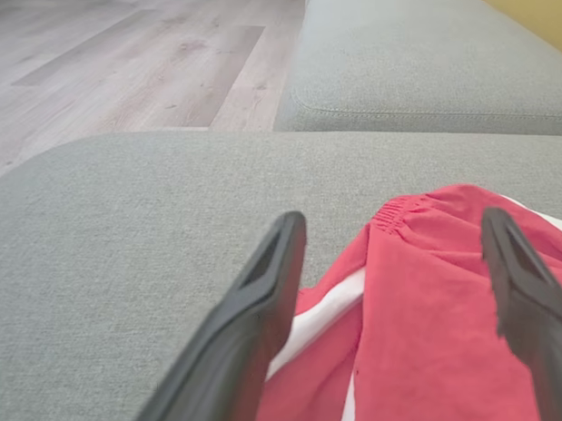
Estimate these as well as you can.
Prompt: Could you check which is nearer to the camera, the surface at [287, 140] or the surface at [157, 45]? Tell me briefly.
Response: The surface at [287, 140].

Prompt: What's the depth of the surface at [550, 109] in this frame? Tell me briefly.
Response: It's 0.575 m away.

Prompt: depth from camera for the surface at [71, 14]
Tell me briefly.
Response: That's 2.578 m.

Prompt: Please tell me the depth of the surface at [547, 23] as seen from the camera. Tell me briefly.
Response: Somewhere near 0.929 m.

